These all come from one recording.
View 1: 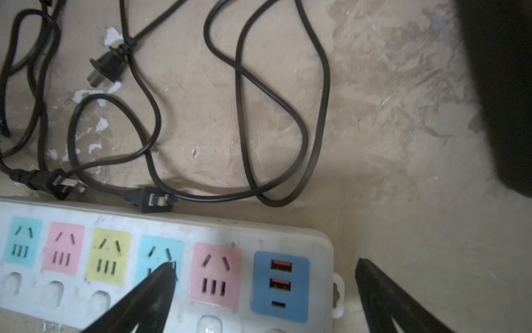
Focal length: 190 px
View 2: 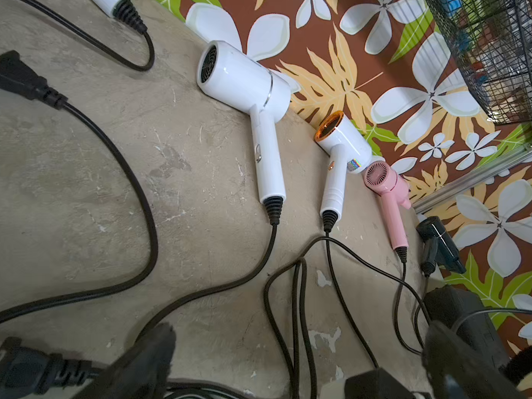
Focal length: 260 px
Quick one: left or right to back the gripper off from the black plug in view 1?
Right
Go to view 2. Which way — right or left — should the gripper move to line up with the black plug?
Left
